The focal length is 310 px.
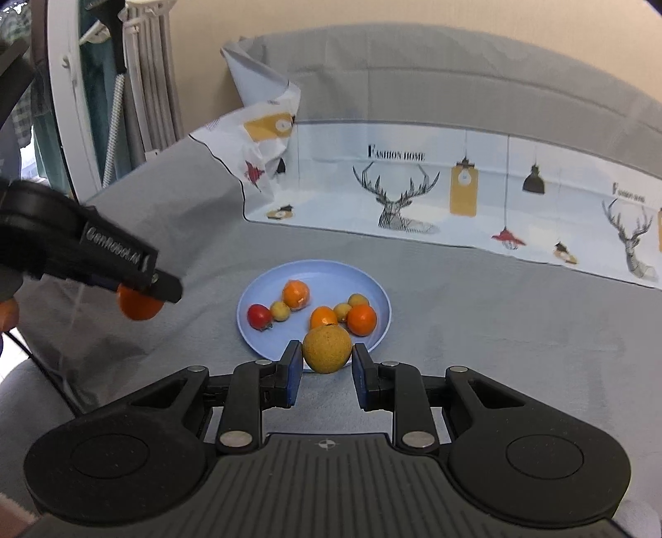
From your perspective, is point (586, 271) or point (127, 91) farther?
point (127, 91)

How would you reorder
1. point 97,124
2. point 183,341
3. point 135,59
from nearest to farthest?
point 183,341 < point 135,59 < point 97,124

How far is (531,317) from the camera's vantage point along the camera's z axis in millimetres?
387

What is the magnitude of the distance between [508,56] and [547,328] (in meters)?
0.568

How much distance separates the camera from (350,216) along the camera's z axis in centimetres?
63.2

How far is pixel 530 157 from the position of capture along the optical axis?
0.531m

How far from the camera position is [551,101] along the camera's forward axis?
464 mm

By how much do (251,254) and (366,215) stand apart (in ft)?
0.834

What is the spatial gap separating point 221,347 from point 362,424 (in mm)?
193

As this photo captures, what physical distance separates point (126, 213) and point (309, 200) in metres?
0.416

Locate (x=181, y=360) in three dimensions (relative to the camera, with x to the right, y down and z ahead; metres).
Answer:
(-0.179, 0.102, 0.339)

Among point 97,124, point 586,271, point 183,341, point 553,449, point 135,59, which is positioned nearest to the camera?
point 553,449

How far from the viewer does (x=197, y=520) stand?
1.32 inches

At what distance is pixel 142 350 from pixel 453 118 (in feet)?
2.304

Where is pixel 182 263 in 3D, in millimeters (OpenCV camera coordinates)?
(-232, -21, 455)

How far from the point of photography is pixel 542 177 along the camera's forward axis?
534 mm

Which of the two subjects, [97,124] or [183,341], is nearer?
[183,341]

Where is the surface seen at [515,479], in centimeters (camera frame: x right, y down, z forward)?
(3.4, 3.7, 4.0)

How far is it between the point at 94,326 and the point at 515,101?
83.0cm

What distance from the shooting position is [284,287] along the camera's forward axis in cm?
40.7

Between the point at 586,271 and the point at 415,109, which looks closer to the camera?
the point at 586,271

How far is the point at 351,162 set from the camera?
0.665 meters

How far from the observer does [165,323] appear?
38.6 centimetres
